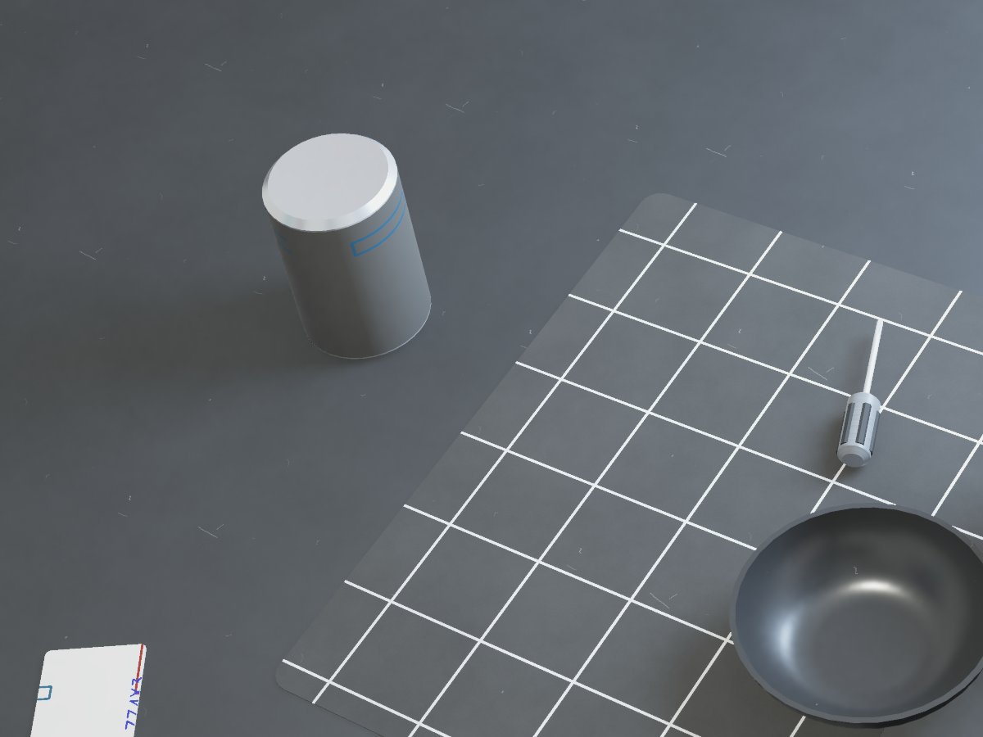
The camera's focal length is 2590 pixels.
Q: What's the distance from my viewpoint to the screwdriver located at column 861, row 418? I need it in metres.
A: 1.34
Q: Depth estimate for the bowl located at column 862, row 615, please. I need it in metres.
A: 1.27
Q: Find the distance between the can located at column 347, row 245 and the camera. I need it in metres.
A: 1.38
